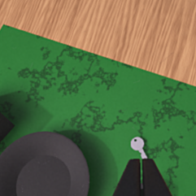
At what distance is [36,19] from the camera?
520 millimetres

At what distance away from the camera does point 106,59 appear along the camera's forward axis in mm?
454

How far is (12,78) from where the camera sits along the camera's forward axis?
489 mm

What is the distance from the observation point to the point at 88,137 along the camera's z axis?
41.5 cm

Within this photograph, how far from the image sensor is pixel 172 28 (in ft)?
1.445

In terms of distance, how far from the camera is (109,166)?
0.391 meters

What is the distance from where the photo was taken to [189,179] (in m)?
0.353
